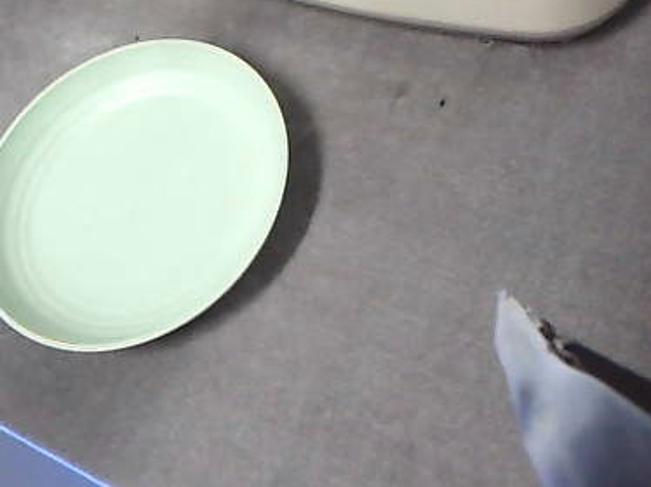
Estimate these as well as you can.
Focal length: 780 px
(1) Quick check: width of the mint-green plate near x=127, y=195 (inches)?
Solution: I'd put it at 7.7 inches.
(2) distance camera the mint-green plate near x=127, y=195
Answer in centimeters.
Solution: 46.3 centimeters or so.
